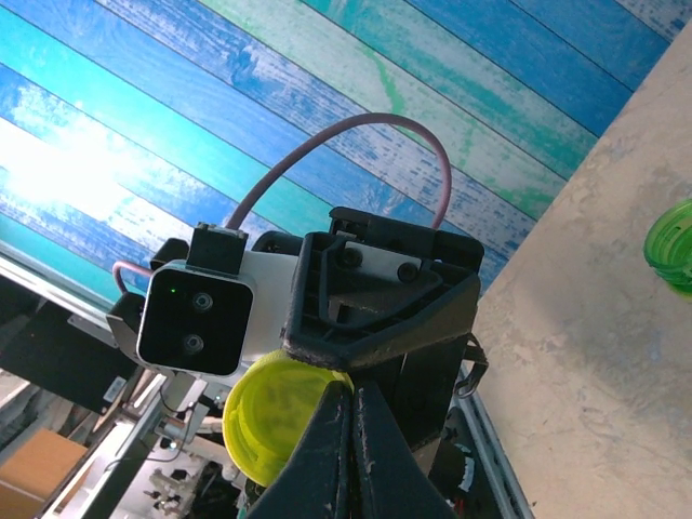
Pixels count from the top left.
| foreground pick, point column 545, row 101 vs point column 600, row 262 | point column 600, row 262 |
| point column 630, row 173 distance from lens (inches) | 20.2 |
| spatial distance point column 278, row 58 to point column 600, row 262 (inches) | 21.1 |
| farther item, point column 513, row 437 vs point column 449, row 81 | point column 449, row 81 |
